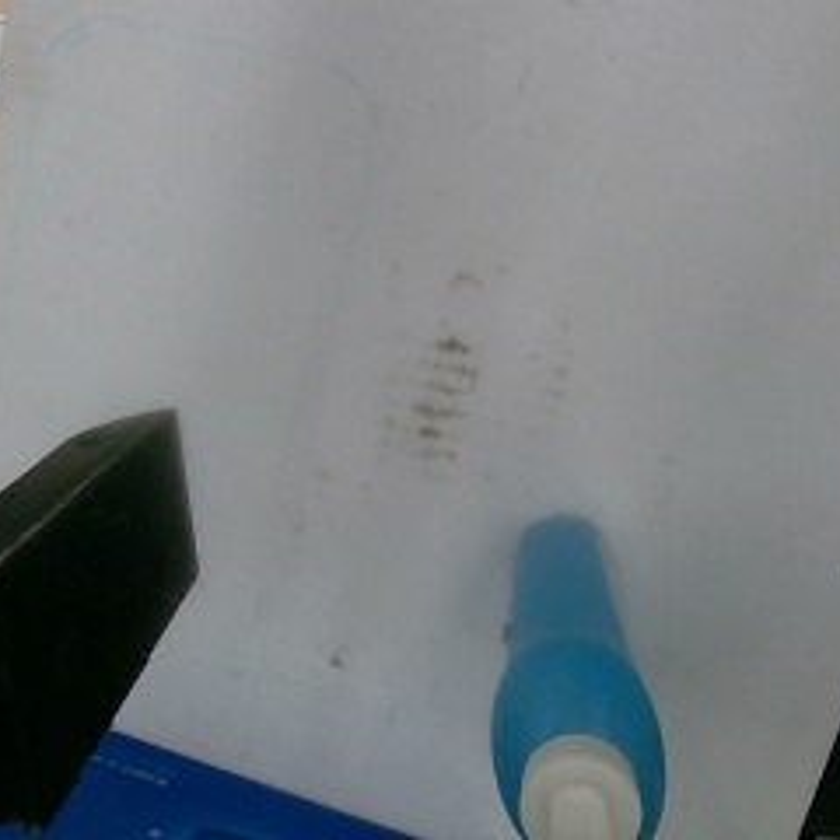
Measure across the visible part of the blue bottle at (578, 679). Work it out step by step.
Physical size ≈ 4.1 cm
Endpoints: (502, 679), (638, 679)
Size in the image = 638 - 502 = 136 px
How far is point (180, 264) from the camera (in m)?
0.391
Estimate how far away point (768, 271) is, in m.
0.356
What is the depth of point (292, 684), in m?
0.414
